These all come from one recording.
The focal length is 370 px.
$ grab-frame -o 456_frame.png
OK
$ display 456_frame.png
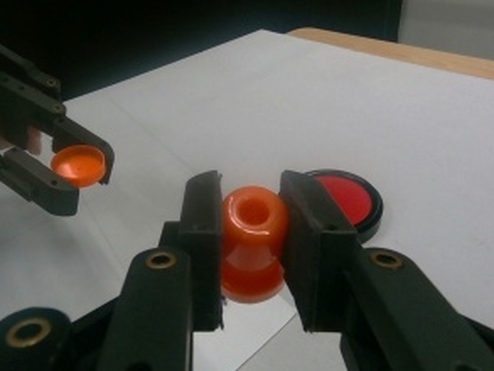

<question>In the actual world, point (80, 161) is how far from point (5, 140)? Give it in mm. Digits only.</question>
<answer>85</answer>
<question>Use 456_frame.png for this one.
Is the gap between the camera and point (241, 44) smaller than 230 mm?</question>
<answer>nope</answer>
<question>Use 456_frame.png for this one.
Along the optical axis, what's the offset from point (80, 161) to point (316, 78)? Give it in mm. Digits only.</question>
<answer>255</answer>
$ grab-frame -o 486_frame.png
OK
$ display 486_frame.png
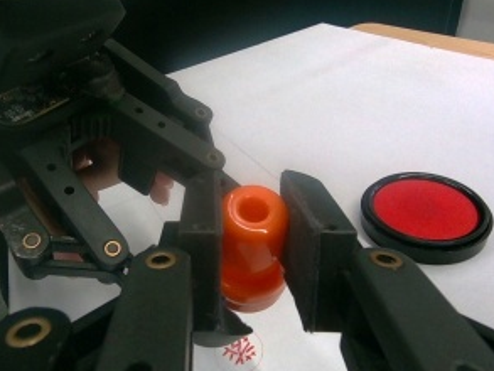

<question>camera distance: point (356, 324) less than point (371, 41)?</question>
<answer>yep</answer>
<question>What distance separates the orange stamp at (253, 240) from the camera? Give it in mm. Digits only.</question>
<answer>83</answer>
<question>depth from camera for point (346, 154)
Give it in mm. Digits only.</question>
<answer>302</answer>
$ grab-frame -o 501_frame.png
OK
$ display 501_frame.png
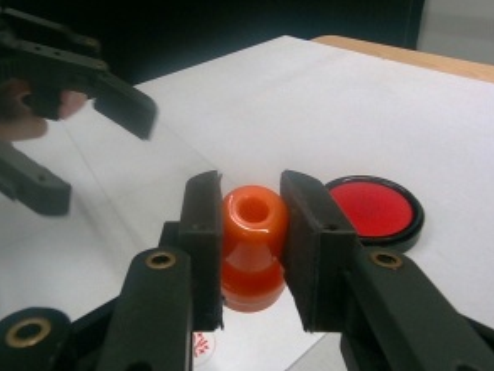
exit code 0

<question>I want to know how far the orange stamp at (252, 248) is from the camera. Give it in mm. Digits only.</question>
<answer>86</answer>
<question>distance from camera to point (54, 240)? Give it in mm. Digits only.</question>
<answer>265</answer>
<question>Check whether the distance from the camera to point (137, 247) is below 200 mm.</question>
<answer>nope</answer>
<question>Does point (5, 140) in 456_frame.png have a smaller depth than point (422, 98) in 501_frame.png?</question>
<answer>yep</answer>
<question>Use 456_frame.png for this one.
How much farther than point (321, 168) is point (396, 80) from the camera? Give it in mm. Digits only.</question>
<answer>110</answer>
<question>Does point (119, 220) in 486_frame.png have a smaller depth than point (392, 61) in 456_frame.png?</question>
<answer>yep</answer>
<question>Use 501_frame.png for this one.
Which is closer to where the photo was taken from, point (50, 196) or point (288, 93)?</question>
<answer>point (50, 196)</answer>
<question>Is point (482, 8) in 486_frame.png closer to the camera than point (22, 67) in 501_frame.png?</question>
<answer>nope</answer>
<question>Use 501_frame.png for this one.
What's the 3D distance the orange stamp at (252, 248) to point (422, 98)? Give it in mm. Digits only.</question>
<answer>363</answer>
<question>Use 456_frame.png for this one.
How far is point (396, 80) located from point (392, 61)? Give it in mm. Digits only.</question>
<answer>56</answer>
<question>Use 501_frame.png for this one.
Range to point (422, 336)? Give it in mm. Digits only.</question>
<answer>52</answer>
